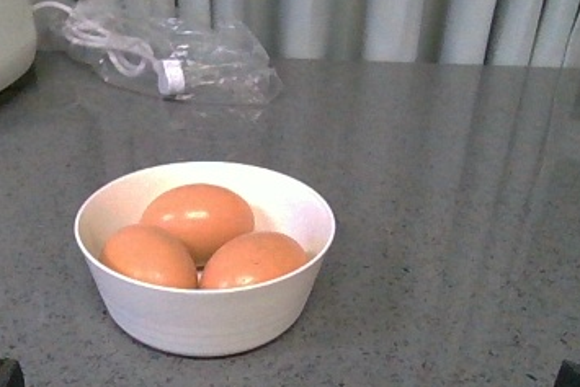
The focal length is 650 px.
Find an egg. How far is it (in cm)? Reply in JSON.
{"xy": [257, 258], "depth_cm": 27.7}
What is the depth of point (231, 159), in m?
0.474
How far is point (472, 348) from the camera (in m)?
0.292
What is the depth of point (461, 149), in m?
0.492
